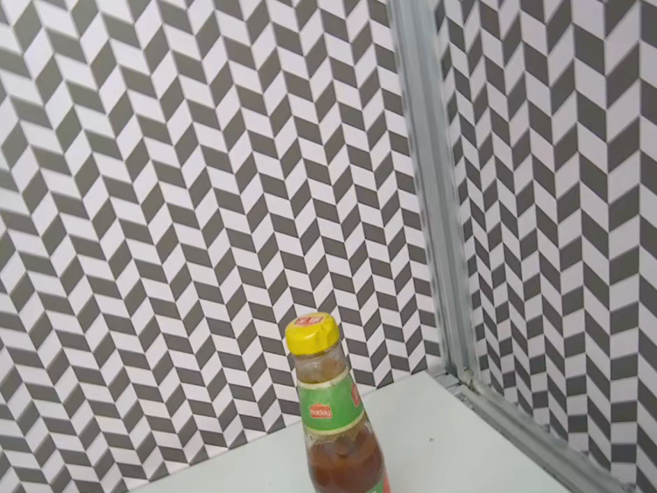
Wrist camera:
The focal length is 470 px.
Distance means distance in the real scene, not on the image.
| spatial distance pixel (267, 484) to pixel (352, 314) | 20.8cm |
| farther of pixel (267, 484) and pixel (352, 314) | pixel (352, 314) |
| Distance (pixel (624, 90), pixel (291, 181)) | 29.0cm |
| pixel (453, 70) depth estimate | 50.1cm |
